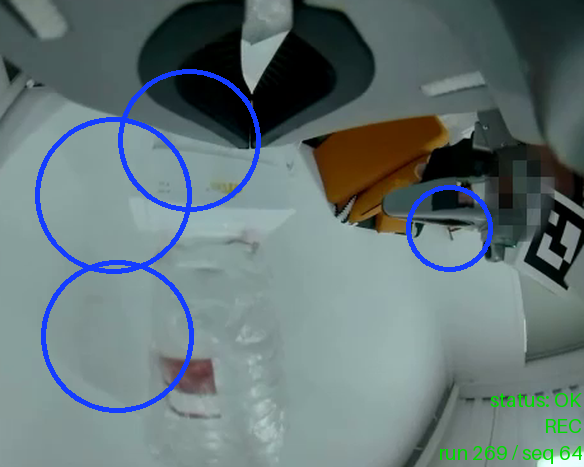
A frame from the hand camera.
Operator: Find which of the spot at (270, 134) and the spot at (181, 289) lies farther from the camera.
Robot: spot at (181, 289)
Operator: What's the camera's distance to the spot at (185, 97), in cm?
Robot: 5.5
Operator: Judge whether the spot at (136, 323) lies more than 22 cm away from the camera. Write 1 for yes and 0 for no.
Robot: 1
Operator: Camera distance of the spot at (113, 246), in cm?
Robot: 39.7
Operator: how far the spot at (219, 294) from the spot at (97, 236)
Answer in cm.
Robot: 42.0
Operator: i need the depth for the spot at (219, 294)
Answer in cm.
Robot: 35.7
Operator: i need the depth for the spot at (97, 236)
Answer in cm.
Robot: 37.2
